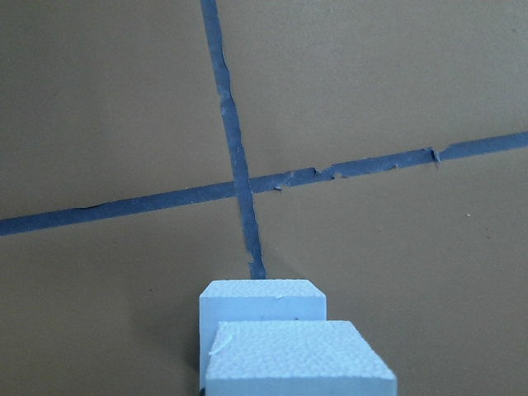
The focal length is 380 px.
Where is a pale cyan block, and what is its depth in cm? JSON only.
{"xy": [289, 358], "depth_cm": 12.8}
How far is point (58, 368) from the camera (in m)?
0.229
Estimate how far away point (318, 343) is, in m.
0.141
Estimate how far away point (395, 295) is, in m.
0.241
